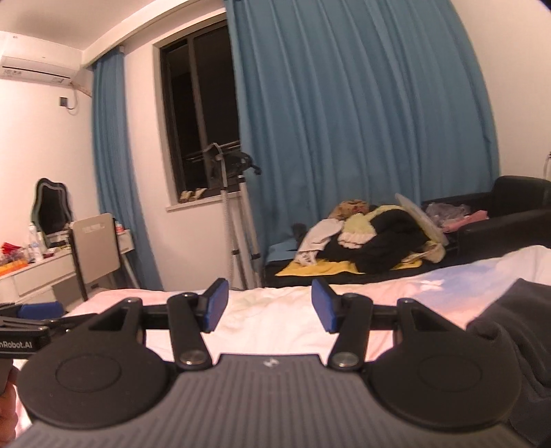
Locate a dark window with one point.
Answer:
(196, 121)

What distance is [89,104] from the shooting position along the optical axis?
1758 mm

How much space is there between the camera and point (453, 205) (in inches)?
49.90

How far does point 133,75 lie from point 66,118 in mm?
696

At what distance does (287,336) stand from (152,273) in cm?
182.1

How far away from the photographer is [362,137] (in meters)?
1.439

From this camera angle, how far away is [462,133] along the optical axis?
1.264m

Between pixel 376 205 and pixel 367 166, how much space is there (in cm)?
24.8

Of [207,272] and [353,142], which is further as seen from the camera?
[207,272]

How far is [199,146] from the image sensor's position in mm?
1874

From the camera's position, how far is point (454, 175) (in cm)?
134.8

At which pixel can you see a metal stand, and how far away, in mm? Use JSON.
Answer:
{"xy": [248, 220], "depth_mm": 1356}

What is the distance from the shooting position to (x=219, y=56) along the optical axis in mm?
1668

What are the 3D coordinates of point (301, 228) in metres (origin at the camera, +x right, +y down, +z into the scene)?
(0.200, 0.031, 1.634)

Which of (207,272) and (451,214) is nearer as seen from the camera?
(451,214)

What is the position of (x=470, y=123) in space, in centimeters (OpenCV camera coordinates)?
(133.5, -66.4, 123.0)

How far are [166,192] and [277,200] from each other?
89.3 cm

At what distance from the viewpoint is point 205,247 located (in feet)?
6.135

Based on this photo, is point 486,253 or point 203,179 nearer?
point 486,253
